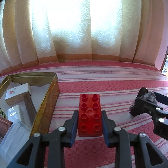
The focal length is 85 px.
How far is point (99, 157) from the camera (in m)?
0.104
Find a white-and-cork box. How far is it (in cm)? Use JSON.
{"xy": [18, 95], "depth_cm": 14.9}
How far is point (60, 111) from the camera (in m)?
0.169
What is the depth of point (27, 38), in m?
0.226
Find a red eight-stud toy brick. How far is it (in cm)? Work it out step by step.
Pixel: (90, 114)
Opposite edges: (78, 115), (101, 115)
Size in the image = 101 - 78 = 23 px
Physical size ~ 2.9 cm
Distance = focal length * physical size / size in the image = 85 * 2.9 / 23 = 10.7 cm
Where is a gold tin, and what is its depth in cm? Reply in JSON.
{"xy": [50, 91], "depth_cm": 14.9}
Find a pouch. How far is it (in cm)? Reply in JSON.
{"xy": [147, 96], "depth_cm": 12.5}
